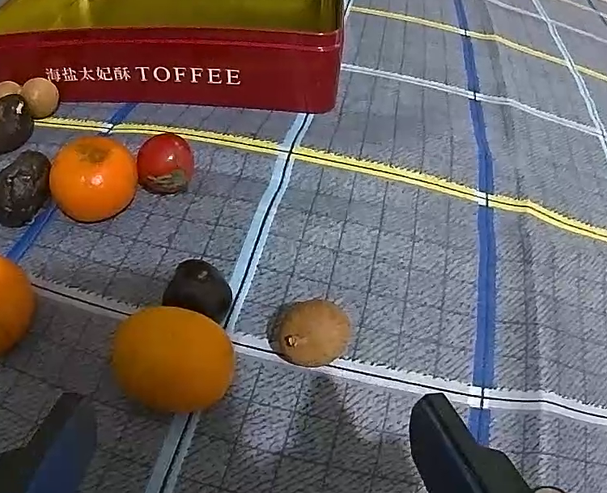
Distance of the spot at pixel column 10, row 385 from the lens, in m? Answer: 0.162 meters
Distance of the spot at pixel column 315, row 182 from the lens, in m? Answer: 0.244 meters
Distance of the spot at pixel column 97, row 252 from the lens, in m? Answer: 0.207 meters
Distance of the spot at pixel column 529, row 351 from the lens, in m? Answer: 0.192 meters
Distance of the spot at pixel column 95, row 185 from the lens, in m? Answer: 0.200 meters
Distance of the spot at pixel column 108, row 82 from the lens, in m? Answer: 0.270 meters
